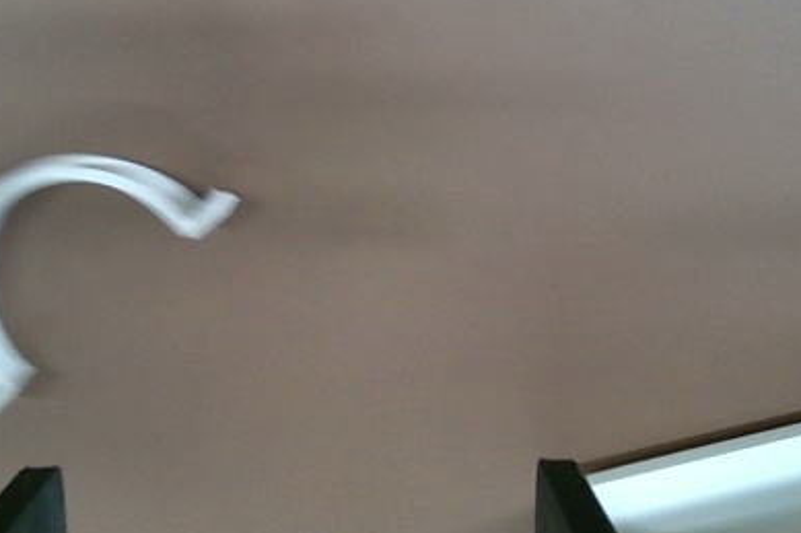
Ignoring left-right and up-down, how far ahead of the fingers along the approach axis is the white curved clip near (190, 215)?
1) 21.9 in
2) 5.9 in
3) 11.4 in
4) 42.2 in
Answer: 3
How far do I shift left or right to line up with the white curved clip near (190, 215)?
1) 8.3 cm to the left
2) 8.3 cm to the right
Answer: 1
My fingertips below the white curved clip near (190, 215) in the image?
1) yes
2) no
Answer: 1
